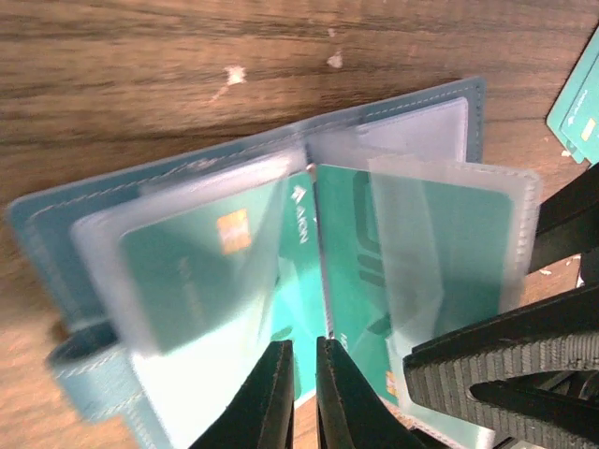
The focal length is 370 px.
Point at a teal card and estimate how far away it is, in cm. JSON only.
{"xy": [217, 266], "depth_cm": 9.9}
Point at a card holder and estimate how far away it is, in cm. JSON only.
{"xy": [88, 365], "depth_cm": 9.2}
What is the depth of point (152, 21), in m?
0.086
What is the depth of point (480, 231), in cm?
8.3
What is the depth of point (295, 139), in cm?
11.3
